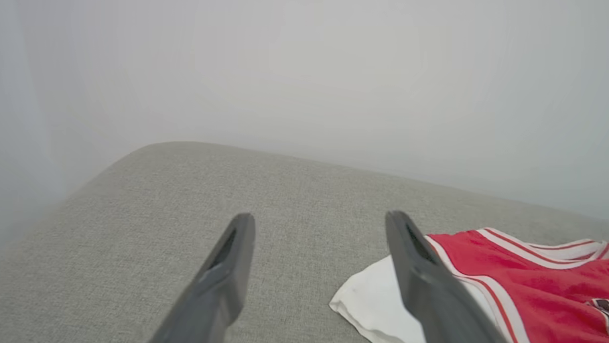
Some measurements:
45 inches — is the point at (307, 130) closer than that to the camera? True or false?

true

How far from the camera would you say the point at (352, 137) is? Answer in a sentence.

That's 24.8 inches.

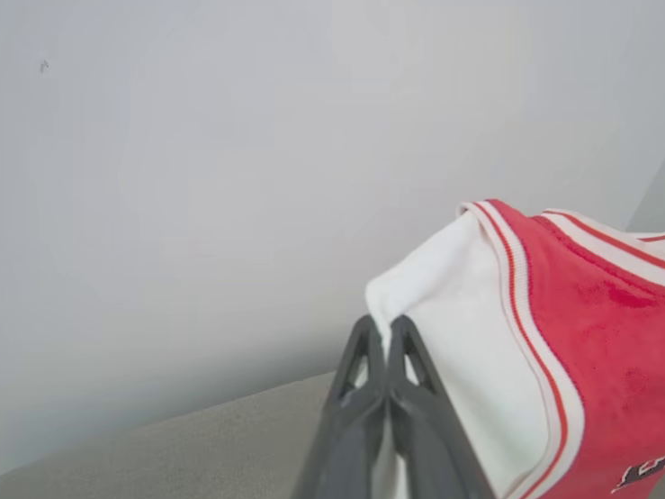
34 inches — is the point at (128, 46) closer than that to the camera? True or false?

true

How far from the camera would you say the point at (327, 127) is? Answer in a sentence.

That's 17.3 inches.

